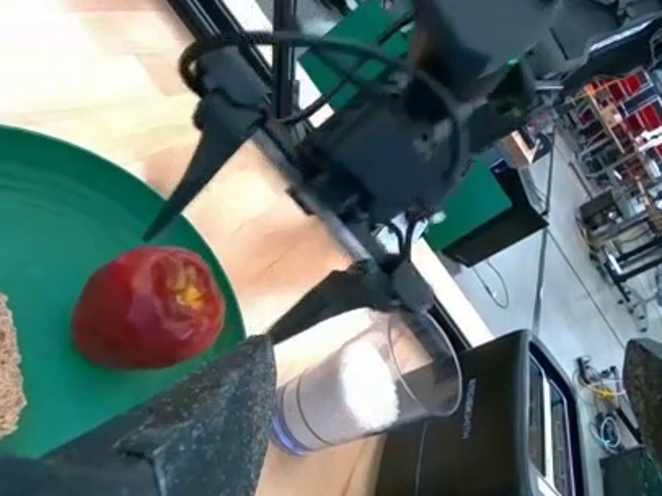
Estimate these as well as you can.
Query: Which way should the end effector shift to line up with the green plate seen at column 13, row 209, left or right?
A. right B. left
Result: B
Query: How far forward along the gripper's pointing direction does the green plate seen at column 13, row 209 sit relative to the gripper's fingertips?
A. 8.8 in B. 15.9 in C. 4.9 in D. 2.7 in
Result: A
